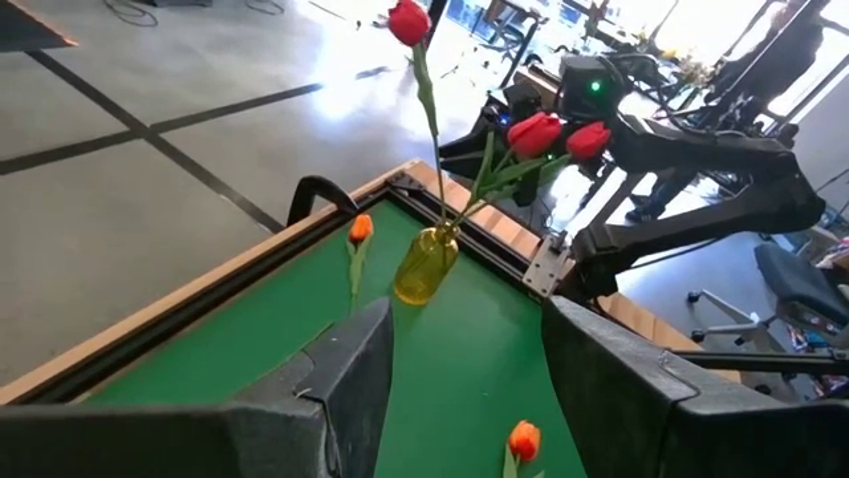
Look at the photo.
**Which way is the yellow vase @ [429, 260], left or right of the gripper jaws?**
The yellow vase @ [429, 260]? left.

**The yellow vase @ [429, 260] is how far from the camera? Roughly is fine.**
22 inches, roughly.

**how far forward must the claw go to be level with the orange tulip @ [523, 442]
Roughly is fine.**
Around 11 inches to go.

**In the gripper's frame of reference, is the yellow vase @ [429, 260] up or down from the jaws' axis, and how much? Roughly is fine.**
It's 6 inches down in the gripper's frame.

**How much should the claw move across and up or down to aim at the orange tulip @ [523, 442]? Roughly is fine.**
That's 4 inches right and 13 inches down.

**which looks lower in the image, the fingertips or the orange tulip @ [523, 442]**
In the image, the orange tulip @ [523, 442] appears lower than the fingertips.

